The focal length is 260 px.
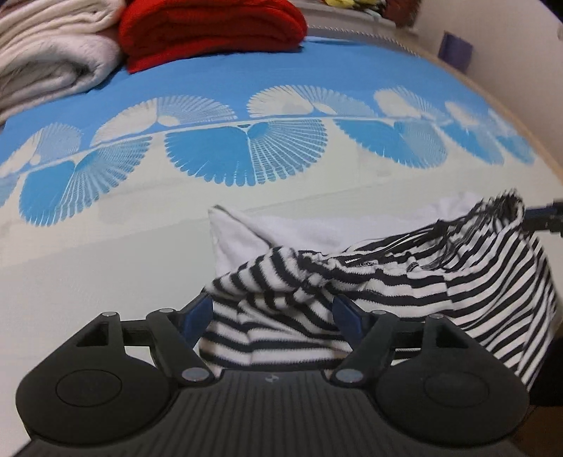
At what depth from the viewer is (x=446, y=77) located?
86.7 cm

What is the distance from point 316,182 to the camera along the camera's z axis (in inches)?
13.77

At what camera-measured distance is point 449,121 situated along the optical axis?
0.56 meters

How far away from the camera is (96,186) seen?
32.7 cm

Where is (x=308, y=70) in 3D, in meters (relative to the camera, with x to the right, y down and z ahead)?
(0.095, -0.458, 0.623)

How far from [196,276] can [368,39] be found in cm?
143.6

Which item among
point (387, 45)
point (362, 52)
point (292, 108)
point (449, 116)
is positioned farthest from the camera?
point (387, 45)

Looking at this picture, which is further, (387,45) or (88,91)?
(387,45)

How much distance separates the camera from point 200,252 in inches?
10.87

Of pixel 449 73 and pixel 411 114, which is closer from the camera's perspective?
pixel 411 114

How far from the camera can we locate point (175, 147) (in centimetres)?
38.4

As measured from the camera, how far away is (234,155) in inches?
15.00

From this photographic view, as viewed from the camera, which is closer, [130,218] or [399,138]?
[130,218]

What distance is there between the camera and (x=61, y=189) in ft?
1.05

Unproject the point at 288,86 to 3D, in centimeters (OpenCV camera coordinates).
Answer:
(3.3, -34.6, 54.2)

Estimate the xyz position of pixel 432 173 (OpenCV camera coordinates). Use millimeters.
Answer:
(281, -110, 397)

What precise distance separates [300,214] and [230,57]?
0.64 m

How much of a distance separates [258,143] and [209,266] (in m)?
0.23

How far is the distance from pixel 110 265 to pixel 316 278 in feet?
0.76

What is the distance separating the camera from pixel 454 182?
0.39 meters

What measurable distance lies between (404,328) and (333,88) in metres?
0.63

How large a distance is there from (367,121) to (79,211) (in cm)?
54.1

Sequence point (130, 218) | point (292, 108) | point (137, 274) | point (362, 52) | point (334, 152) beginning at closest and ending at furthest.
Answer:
1. point (137, 274)
2. point (130, 218)
3. point (334, 152)
4. point (292, 108)
5. point (362, 52)
